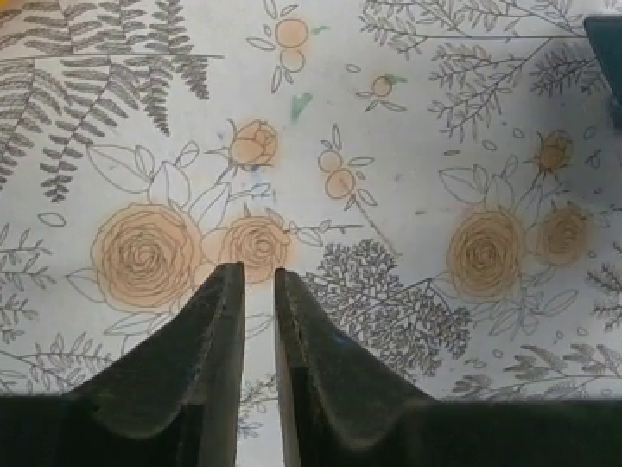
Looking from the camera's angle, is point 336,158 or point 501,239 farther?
point 501,239

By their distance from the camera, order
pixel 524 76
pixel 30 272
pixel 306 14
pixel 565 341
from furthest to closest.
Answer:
pixel 565 341 > pixel 524 76 > pixel 306 14 > pixel 30 272

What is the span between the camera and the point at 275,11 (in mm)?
248

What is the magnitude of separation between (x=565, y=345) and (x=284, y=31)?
197 millimetres

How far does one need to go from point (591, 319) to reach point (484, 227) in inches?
3.10

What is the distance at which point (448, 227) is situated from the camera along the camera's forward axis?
0.29 m

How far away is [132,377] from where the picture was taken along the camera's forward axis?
85 millimetres

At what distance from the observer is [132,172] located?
9.33 inches

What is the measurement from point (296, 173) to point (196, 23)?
6.7 centimetres

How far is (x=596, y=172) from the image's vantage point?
0.32 metres

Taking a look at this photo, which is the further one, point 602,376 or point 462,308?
point 602,376

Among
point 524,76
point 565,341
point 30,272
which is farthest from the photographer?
point 565,341

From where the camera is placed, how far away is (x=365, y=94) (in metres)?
0.27

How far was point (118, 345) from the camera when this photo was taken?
0.805 feet

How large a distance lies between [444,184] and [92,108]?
146mm

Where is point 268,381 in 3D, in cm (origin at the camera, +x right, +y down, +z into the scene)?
(-1.7, 5.8, 27.1)

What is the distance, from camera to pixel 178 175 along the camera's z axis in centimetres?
24.4

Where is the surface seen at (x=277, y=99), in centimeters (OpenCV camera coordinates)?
(-1.3, -5.1, 25.3)

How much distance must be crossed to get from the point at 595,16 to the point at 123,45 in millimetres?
186

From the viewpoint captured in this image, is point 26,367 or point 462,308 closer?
point 26,367

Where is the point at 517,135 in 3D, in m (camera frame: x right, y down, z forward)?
(0.089, -0.043, 0.298)

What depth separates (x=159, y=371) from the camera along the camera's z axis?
87 mm

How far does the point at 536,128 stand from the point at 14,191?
0.710 ft
